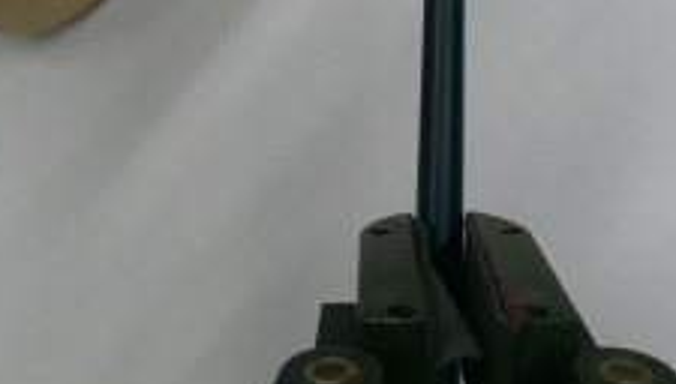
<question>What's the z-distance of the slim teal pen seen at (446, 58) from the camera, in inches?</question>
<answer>3.6 inches</answer>
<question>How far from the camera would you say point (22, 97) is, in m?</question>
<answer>0.188 metres</answer>
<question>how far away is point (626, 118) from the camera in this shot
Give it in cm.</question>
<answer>15.5 centimetres</answer>
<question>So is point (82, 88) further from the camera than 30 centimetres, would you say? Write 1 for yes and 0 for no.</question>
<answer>0</answer>
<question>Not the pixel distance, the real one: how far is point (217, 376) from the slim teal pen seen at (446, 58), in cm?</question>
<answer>10.9 centimetres</answer>
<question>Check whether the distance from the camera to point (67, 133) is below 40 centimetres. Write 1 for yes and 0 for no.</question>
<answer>1</answer>
